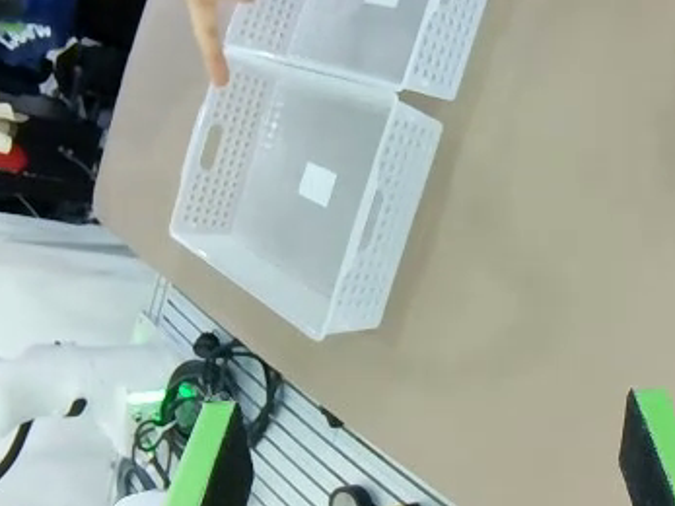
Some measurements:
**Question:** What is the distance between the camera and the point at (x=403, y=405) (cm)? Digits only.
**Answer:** 60.6

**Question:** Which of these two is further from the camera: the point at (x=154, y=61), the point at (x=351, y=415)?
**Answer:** point at (x=154, y=61)

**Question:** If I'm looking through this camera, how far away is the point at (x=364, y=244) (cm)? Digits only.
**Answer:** 57.6

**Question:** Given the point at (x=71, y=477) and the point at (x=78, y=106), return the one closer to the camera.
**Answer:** point at (x=71, y=477)

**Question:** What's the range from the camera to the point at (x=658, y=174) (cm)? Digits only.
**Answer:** 45.2

